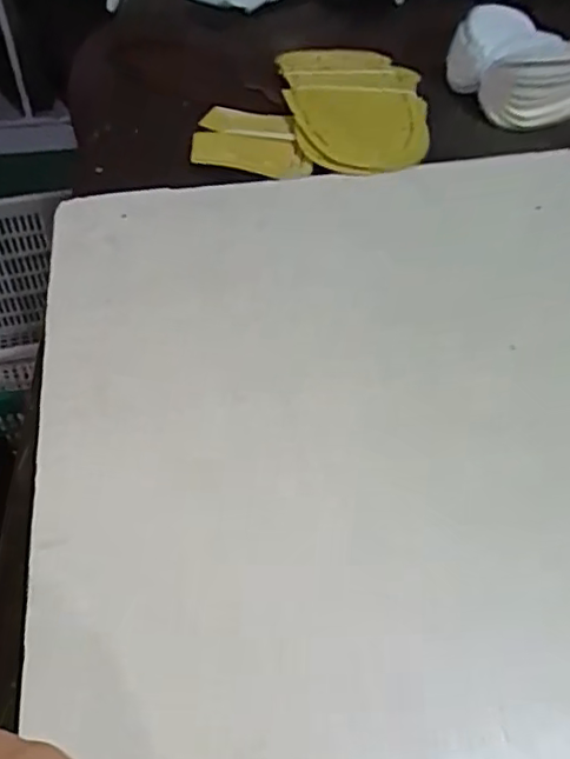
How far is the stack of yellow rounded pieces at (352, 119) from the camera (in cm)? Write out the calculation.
Opposite edges: (285, 102), (427, 103)
Physical span ~ 10.5 cm
Span in pixels = sqrt((427 - 285)**2 + (103 - 102)**2) = 142 px
Focal length ~ 660 px
Distance = focal length * physical span / span in pixels = 660 * 10.5 / 142 = 48.8 cm
